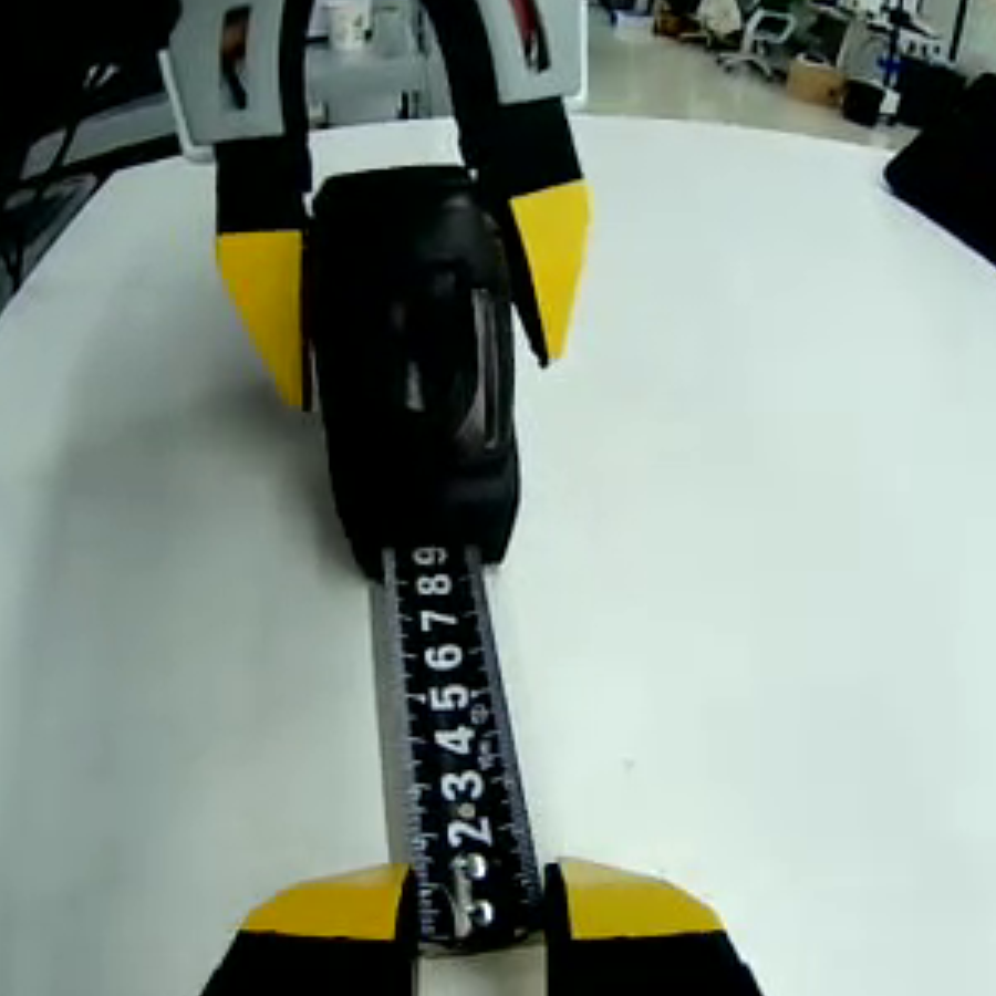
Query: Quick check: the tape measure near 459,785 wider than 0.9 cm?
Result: Yes
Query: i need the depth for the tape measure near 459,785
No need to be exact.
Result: ~13 cm
